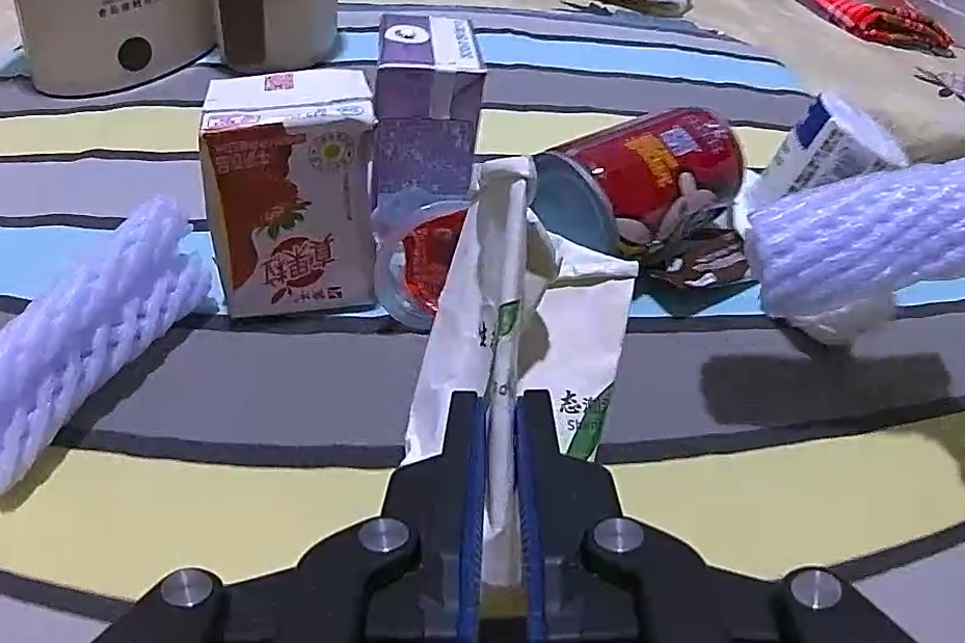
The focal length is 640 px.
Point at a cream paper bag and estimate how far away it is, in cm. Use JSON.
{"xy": [503, 332], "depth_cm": 13.3}
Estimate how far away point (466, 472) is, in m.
0.094
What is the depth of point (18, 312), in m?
0.184
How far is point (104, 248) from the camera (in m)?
0.166
